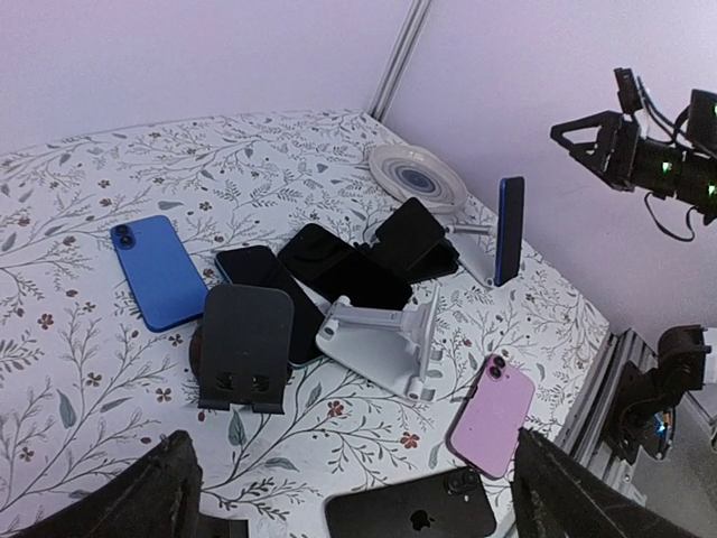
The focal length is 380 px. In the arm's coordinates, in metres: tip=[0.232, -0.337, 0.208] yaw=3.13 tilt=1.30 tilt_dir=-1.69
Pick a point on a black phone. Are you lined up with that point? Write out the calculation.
Black phone: pixel (415, 516)
Going straight down, the gripper lands at: (258, 533)
Gap right in the image ≈ 0.123 m
Gap up in the image ≈ 0.021 m
Image right, in the arm's axes = (cos(yaw), sin(yaw)) = (cos(3.13), sin(3.13)) = (-1.000, 0.012)
Image up, in the arm's axes = (-sin(yaw), cos(yaw)) = (-0.012, -1.000)
Move = gap right · image right + gap up · image up = 0.123 · (-1.000, 0.012) + 0.021 · (-0.012, -1.000) = (-0.123, -0.020) m
New position = tip + move = (0.232, -0.337) + (-0.123, -0.020) = (0.109, -0.357) m
Distance to move = √((-0.123)² + (-0.020)²) = 0.125 m
Lined up (within 0.02 m)? 0.125 ≥ 0.02, so no
